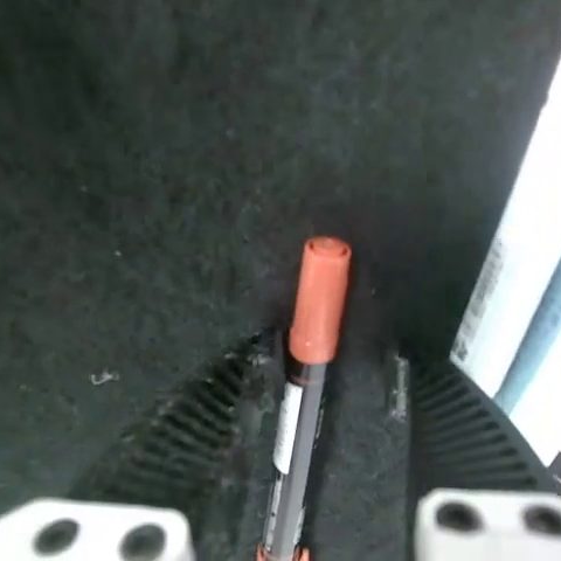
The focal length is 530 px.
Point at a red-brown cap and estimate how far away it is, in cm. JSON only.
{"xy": [324, 275], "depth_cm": 11.0}
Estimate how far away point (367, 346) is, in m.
0.124
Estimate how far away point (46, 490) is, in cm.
15.4
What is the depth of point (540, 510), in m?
0.077
